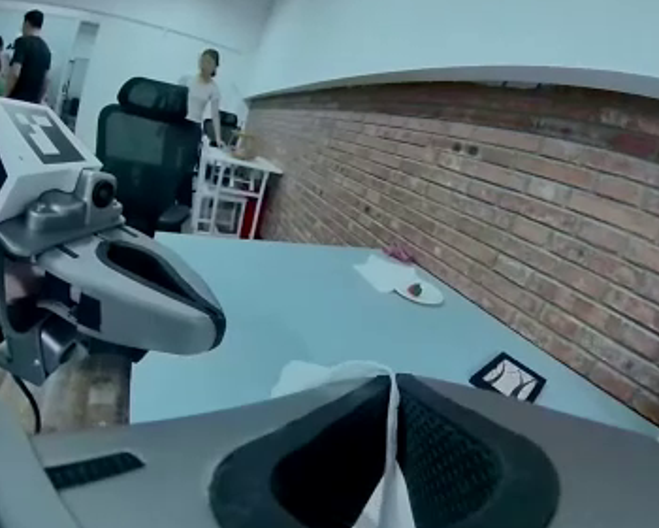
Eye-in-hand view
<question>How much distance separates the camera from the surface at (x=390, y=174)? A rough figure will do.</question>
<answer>1.15 metres</answer>
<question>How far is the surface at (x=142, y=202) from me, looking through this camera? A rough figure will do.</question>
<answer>1.23 metres</answer>
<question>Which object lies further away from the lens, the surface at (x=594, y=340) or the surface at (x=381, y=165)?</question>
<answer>the surface at (x=381, y=165)</answer>
